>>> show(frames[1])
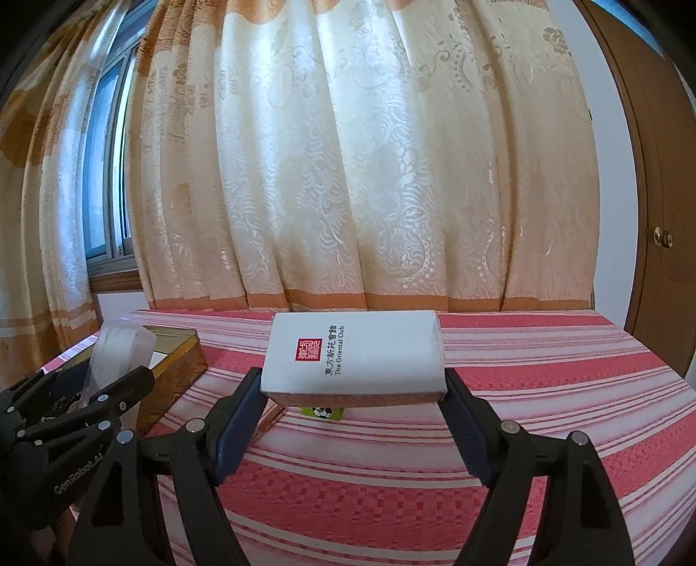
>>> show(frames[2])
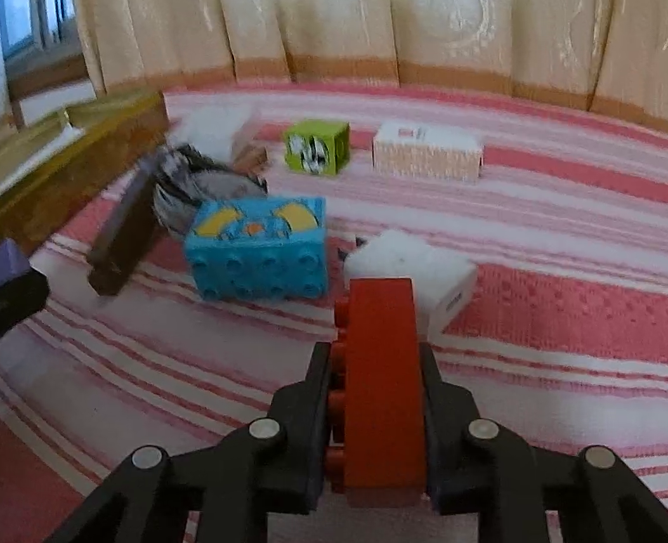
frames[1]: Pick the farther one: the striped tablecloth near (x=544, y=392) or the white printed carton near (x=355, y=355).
striped tablecloth
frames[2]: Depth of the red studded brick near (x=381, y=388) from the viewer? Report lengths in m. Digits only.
0.090
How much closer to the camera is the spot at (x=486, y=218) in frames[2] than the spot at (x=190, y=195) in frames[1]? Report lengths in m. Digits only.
0.229
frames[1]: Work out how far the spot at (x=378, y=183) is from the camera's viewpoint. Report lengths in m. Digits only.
0.421
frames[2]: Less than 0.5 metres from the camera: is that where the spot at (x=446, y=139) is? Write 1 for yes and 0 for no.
1
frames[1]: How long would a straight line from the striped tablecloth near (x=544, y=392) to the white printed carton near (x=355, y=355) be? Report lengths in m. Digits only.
0.262
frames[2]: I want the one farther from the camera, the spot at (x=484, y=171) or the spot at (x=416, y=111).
spot at (x=416, y=111)
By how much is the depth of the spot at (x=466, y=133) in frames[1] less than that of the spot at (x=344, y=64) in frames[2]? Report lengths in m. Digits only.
0.112
